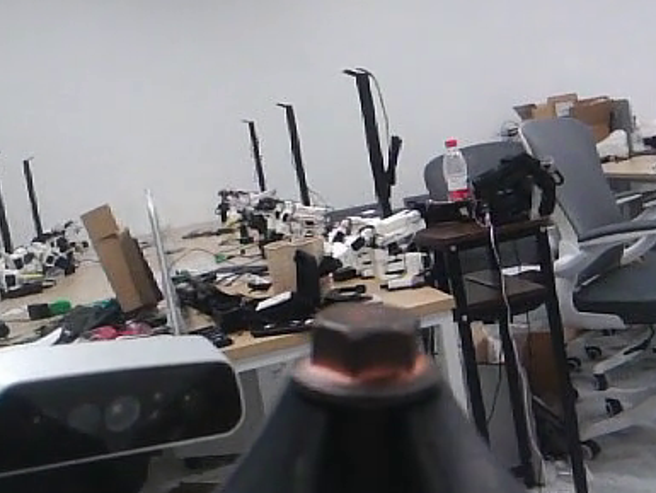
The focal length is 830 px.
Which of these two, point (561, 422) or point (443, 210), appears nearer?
point (443, 210)

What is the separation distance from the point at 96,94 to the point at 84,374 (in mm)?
4066

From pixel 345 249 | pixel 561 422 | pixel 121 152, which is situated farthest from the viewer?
pixel 121 152

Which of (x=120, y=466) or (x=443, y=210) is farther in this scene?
(x=443, y=210)

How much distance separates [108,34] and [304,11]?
0.961m

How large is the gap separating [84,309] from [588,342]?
1884 millimetres

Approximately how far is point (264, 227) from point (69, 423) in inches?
119.82

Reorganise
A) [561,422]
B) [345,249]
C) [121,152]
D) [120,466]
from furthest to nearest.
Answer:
1. [121,152]
2. [561,422]
3. [345,249]
4. [120,466]

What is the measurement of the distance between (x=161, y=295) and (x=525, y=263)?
38.77 inches

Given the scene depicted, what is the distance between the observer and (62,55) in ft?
13.151

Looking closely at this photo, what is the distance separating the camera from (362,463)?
10.3 cm

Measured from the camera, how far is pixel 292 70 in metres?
4.201

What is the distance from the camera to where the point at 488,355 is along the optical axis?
2.489 meters

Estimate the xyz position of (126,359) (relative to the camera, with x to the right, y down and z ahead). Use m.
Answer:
(-0.052, 0.029, 0.222)

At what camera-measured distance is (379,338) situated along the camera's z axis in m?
0.107

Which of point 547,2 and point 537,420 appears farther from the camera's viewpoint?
point 547,2

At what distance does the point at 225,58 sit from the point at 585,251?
2.361m

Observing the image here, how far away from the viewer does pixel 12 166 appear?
4.025m

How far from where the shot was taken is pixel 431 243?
2.038m

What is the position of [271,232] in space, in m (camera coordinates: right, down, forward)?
(-0.210, -0.052, 3.128)

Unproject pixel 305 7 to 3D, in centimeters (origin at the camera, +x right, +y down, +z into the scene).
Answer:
(-11.2, -120.4, 416.9)

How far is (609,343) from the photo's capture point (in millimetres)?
3123

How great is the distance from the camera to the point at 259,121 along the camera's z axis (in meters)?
4.179
